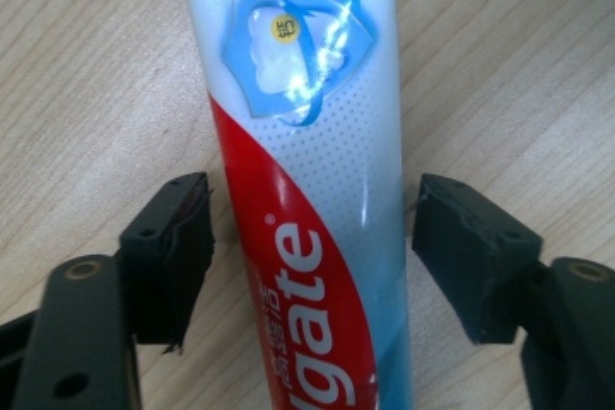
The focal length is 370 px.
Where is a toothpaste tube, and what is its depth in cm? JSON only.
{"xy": [299, 55], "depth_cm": 7.3}
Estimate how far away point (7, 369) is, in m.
0.060
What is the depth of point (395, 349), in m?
0.085
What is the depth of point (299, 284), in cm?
8.0
